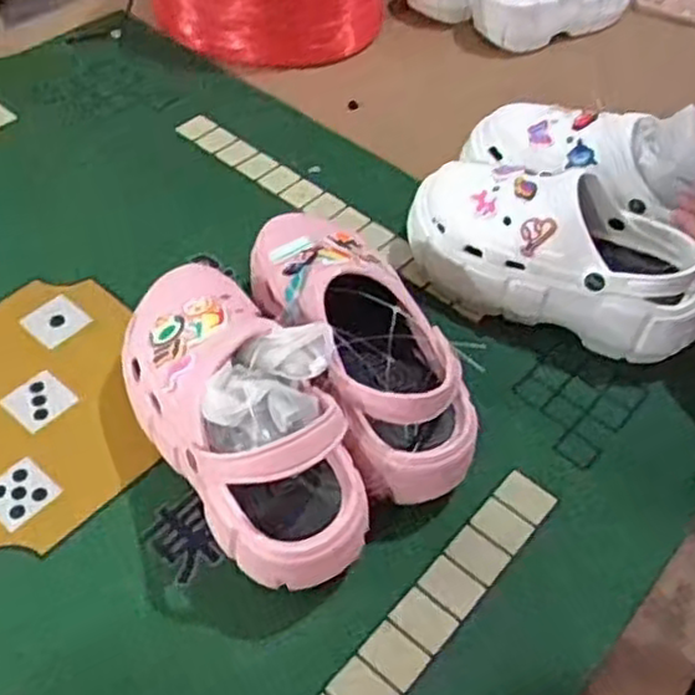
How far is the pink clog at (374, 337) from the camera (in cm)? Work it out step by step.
Edge pixels: (284, 213), (451, 492)
Physical span ≈ 24.7 cm
Span in the image = √((451 - 284)² + (492 - 213)²) = 325 px
Focal length ≈ 800 px
Depth = focal length × physical span / span in the image = 800 × 24.7 / 325 = 60.8 cm
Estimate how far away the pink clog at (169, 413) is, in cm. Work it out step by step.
Edge pixels: (152, 283), (342, 572)
Physical span ≈ 24.3 cm
Span in the image = √((342 - 152)² + (572 - 283)²) = 346 px
Depth = focal length × physical span / span in the image = 800 × 24.3 / 346 = 56.2 cm
